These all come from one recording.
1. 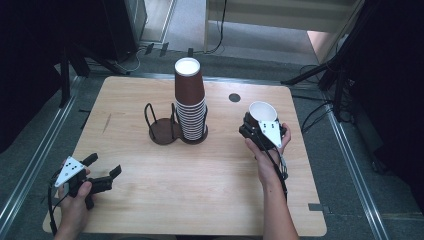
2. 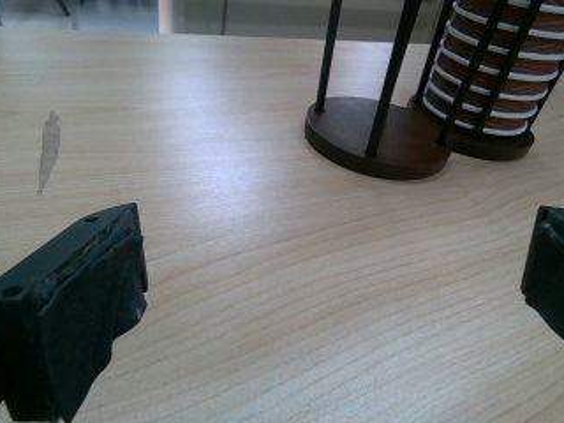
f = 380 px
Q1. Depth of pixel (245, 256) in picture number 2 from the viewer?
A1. 6.9 in

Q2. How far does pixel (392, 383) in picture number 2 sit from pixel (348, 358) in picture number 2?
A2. 0.7 in

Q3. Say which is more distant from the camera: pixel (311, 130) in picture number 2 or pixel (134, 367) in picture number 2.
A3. Pixel (311, 130) in picture number 2

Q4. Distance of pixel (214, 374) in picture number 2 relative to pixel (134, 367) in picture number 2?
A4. 1.0 in

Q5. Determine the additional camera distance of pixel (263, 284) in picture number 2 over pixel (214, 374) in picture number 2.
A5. 1.3 in

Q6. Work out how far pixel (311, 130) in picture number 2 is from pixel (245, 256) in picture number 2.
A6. 4.8 in

